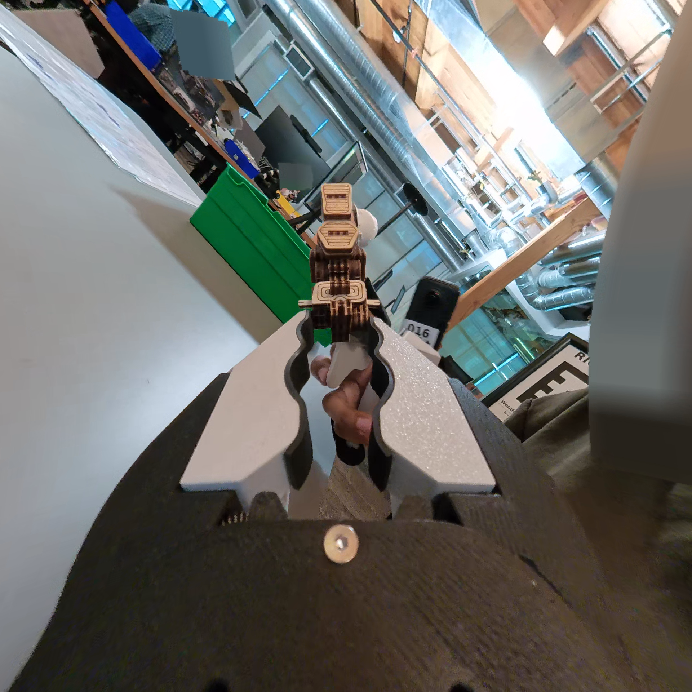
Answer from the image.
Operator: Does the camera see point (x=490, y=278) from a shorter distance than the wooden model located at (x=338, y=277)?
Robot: no
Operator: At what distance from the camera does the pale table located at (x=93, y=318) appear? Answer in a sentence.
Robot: The pale table located at (x=93, y=318) has a depth from the camera of 17.6 cm.
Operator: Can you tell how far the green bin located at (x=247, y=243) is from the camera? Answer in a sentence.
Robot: As far as I can tell, the green bin located at (x=247, y=243) is 44.0 cm from the camera.
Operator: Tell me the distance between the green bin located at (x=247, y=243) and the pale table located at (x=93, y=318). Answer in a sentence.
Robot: distance from the green bin located at (x=247, y=243) to the pale table located at (x=93, y=318) is roughly 29.8 cm
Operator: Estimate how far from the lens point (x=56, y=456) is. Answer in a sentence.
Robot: In this image, the depth of point (x=56, y=456) is roughly 11.7 cm.
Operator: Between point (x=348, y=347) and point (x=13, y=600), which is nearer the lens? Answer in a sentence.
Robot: Comparing point (x=13, y=600) and point (x=348, y=347), the smaller distance from the camera belongs to point (x=13, y=600).
